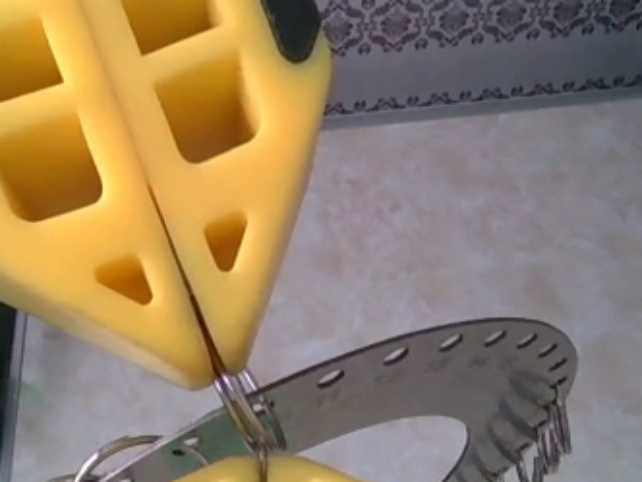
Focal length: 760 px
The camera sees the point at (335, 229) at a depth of 0.695 meters.
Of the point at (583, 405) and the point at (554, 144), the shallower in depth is the point at (583, 405).
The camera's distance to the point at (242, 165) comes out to 0.084 meters.
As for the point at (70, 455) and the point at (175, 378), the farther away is the point at (70, 455).
